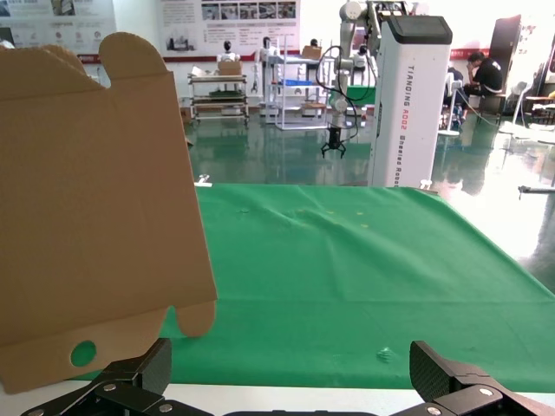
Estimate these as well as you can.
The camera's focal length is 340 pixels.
1. Who's farther from the camera here, point (431,126) or point (159,224)?
point (431,126)
2. How far does point (393,371) lie from the point of view of this shot (inches)?
12.7 inches
3. Distance of point (397,274) from the lens (inches)?
19.2 inches
4. Point (397,274) and point (393,371): distance (inches)?
7.4 inches
5. Tell me: point (460,359) or point (91,197), which is nearer the camera?
point (91,197)
6. Point (298,393) — depth (inches)?
11.6 inches
7. how far between point (91,197) and point (298,393)
Answer in inches.
9.4 inches
8. Checking: how far is point (460,359) from point (159,224) (inches)?
12.5 inches
